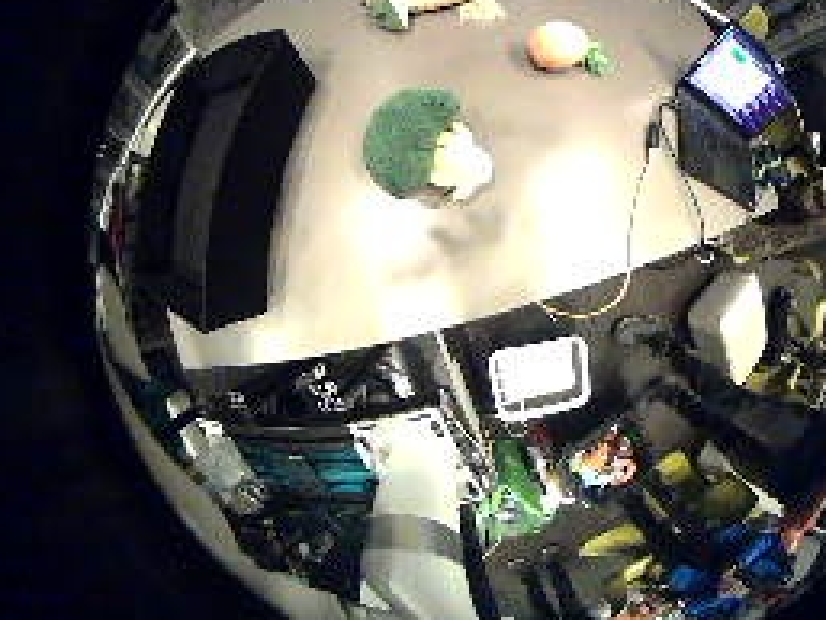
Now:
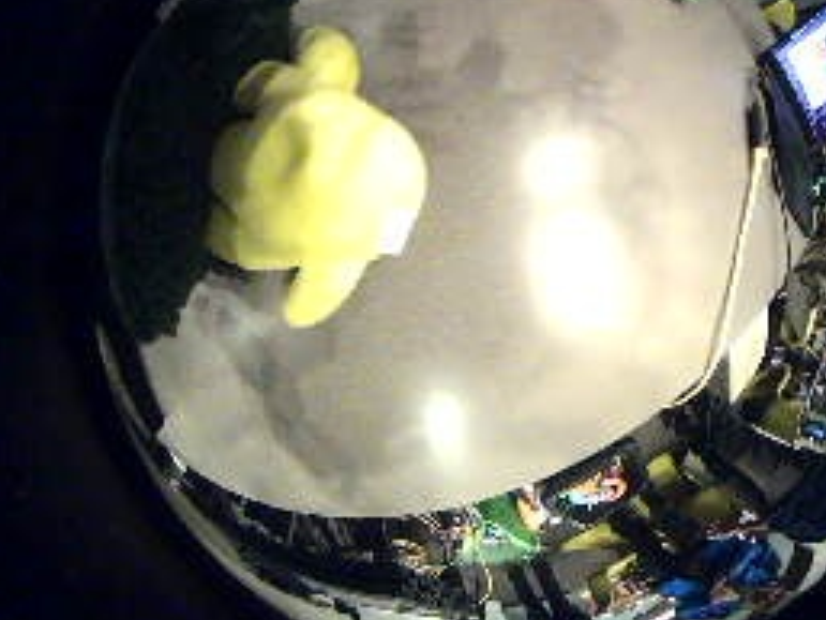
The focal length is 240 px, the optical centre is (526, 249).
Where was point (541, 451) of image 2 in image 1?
[529, 277]
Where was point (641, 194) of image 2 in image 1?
[563, 173]
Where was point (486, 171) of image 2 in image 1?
[507, 166]
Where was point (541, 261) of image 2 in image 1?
[524, 193]
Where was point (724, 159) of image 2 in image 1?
[620, 156]
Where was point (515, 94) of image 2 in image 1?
[515, 142]
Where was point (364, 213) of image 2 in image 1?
[480, 170]
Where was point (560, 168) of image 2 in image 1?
[530, 165]
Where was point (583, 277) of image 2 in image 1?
[540, 200]
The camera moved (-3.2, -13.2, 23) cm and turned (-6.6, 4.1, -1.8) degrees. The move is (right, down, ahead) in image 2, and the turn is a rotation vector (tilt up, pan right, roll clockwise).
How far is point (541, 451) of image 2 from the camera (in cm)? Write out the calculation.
Match in image 1: (529, 277)
Lens distortion: too large to triangulate
Depth by eye ~ 12.8 cm
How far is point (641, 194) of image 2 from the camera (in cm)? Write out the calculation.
Match in image 1: (563, 173)
Lens distortion: small
With the camera's turn undone = (563, 173) rotated by (6.6, -4.1, 1.8) degrees = (550, 143)
Disparity in x = 550 - 641 = -91 px
Pixels from centre = 550 - 526 = 24 px
Depth = (focal length * move right - pixels from centre * move ahead) / disparity = (240 * (-3.2) - 24 * 23) / (-91) = (-768 - 552) / (-91) = -1320 / (-91) = 14.5 cm
